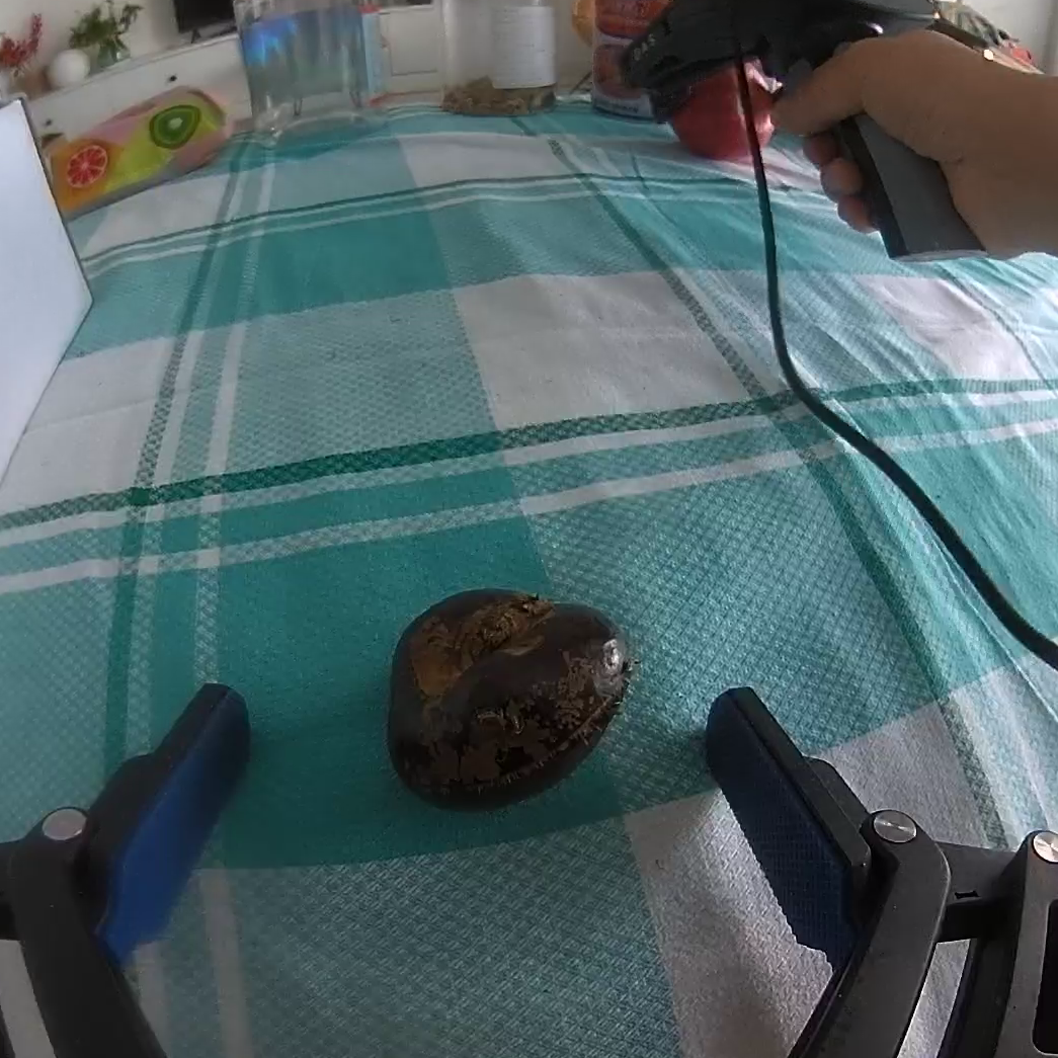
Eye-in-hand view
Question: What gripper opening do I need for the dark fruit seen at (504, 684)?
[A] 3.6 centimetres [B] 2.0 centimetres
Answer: A

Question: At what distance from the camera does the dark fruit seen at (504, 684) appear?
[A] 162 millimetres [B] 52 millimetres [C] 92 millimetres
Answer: C

